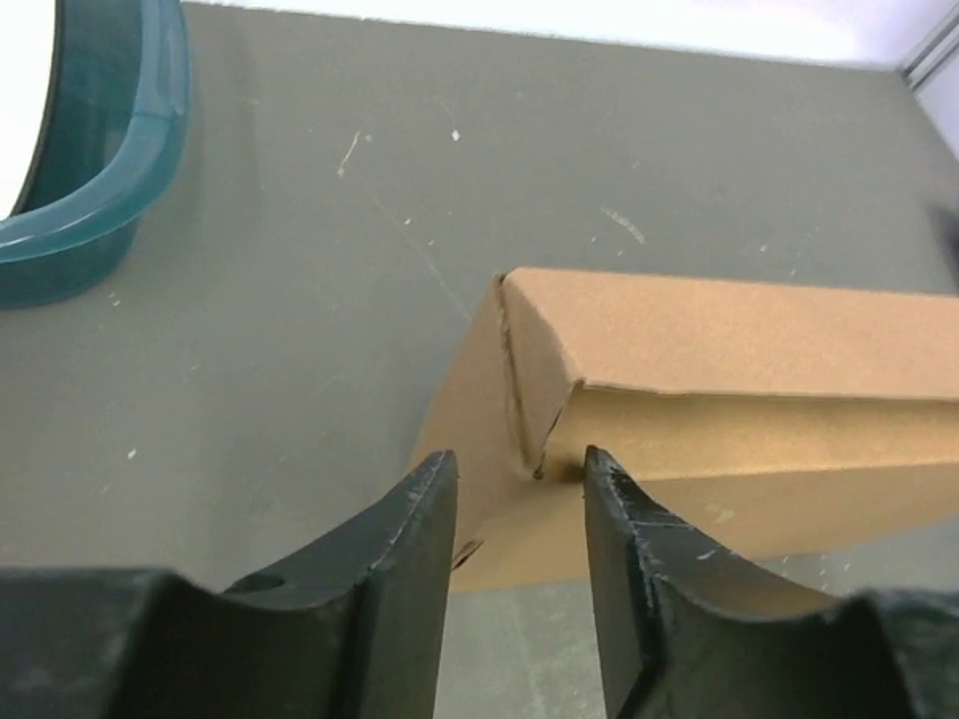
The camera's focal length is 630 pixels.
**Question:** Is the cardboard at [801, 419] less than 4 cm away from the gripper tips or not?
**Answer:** no

